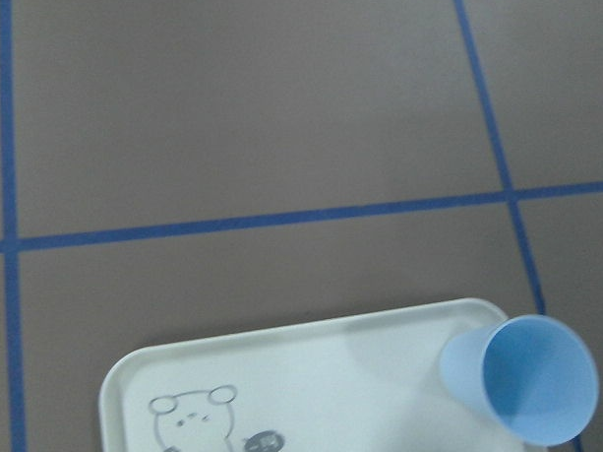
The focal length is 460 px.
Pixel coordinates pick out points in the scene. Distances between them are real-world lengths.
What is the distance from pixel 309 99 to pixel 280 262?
5.59 inches

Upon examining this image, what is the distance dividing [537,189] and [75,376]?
39.6 cm

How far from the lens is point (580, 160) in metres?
0.410

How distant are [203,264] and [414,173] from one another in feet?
0.622

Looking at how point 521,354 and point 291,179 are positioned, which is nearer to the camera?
point 521,354

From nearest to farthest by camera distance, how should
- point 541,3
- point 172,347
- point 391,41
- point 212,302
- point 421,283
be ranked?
point 172,347 → point 212,302 → point 421,283 → point 391,41 → point 541,3

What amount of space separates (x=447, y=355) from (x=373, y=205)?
0.424ft

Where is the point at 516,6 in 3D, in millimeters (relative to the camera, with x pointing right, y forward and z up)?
(210, 442, 214)

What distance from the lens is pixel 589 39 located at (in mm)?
444

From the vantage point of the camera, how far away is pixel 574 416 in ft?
0.906

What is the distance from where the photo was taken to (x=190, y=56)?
38.6 cm

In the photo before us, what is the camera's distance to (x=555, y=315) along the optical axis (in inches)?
14.64

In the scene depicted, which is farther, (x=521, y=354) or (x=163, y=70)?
(x=163, y=70)

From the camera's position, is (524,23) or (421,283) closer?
(421,283)

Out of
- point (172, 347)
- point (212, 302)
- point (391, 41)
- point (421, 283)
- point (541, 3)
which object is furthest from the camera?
point (541, 3)

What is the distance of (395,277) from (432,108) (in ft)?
0.509

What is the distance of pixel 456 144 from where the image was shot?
398mm

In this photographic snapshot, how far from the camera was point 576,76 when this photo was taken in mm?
431

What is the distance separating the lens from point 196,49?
38.8cm

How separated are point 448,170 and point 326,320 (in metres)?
0.168

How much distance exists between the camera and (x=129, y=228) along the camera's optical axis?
1.139 feet

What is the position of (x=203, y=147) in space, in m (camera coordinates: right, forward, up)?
(-0.079, 0.369, 0.063)

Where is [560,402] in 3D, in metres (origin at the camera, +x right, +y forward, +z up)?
(0.166, 0.290, -0.113)
